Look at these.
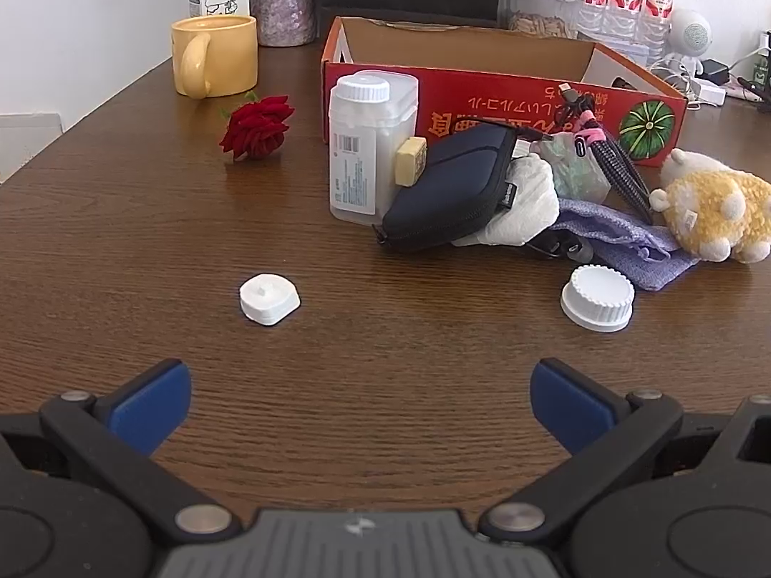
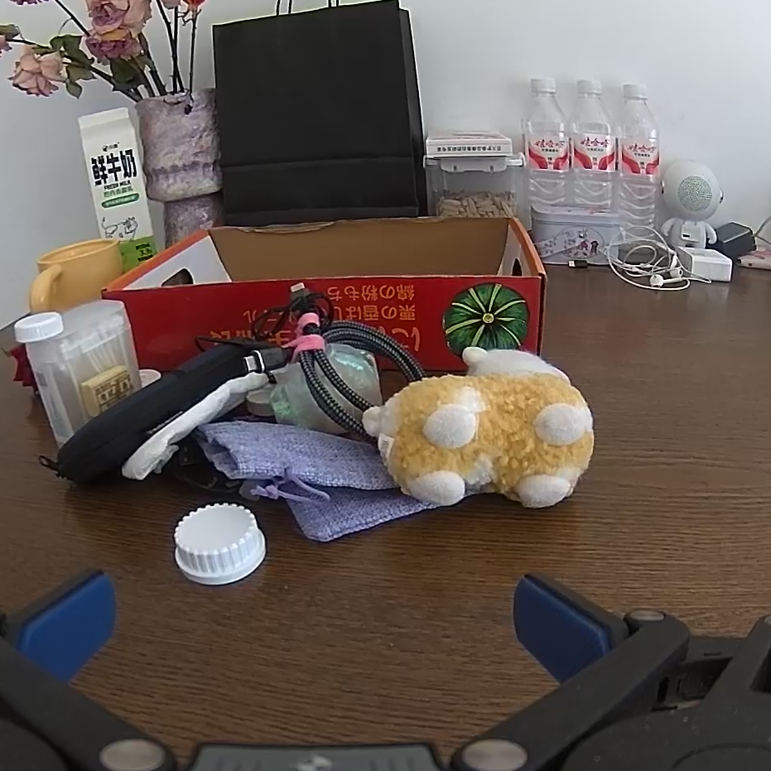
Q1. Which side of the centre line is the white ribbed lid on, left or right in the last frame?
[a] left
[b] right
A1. a

